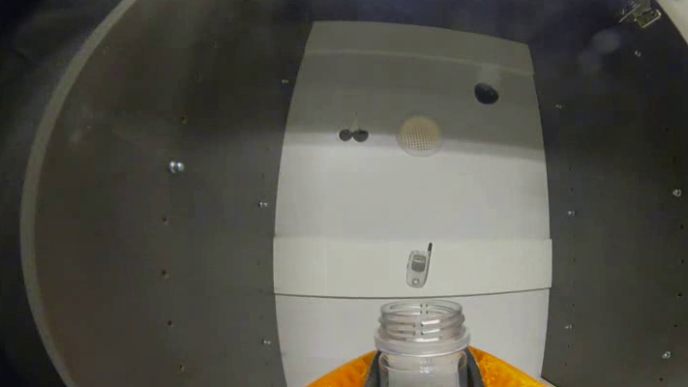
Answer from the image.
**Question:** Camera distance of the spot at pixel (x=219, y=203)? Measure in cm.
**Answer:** 21.8 cm or so.

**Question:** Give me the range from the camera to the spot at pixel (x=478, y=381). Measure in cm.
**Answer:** 8.7 cm from the camera.

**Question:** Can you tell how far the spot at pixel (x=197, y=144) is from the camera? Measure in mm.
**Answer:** Around 184 mm.

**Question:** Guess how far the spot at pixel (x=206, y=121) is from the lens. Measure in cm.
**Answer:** 19.1 cm or so.

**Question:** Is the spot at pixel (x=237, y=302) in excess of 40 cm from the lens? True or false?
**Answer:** false

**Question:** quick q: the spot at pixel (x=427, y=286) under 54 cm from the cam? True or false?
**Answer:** true

